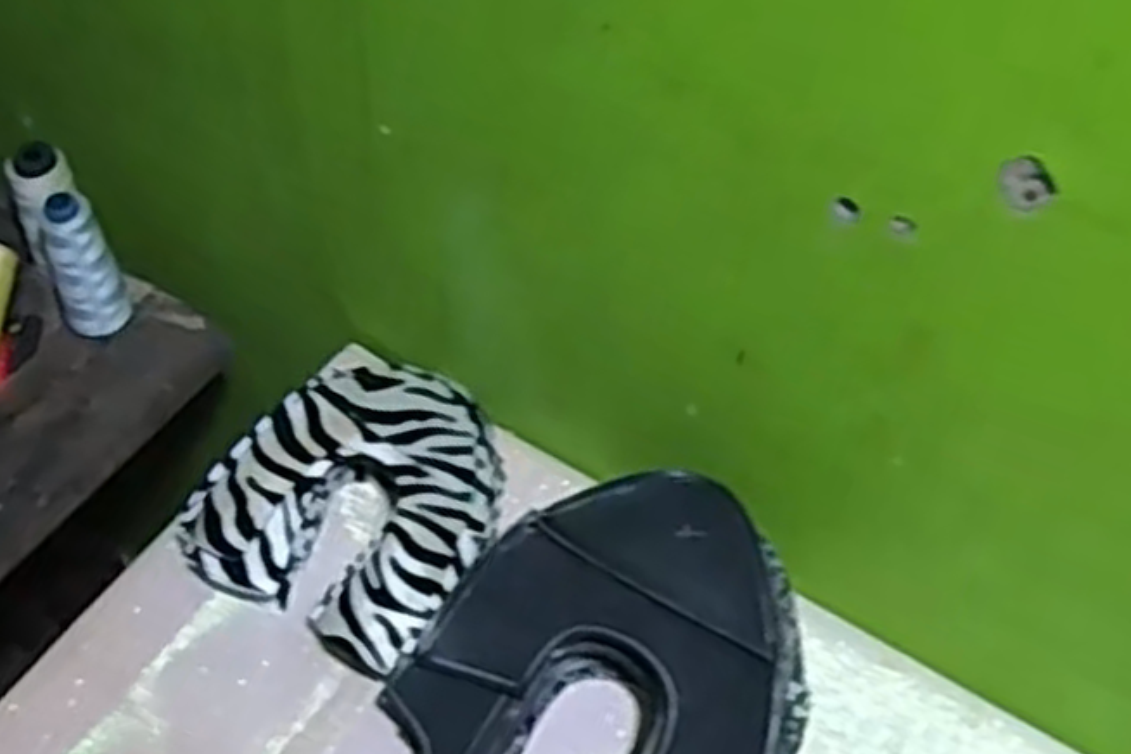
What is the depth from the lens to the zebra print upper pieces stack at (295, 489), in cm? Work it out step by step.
Opposite edges: (441, 374), (274, 605)
True span across the view ≈ 17.0 cm
Apparent span = sqrt((441 - 274)^2 + (605 - 374)^2) = 285 px
Focal length ≈ 1280 px
Depth = focal length * true span / apparent span = 1280 * 17.0 / 285 = 76.4 cm
